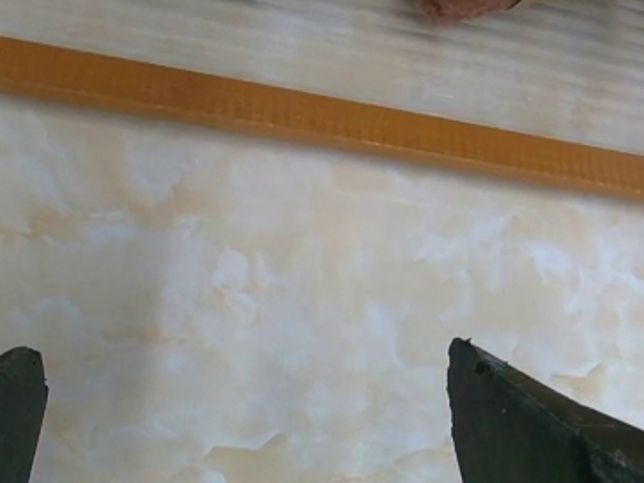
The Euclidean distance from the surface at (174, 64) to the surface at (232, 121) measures 0.04m.
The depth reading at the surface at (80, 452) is 0.23m.
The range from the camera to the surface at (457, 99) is 0.33m.
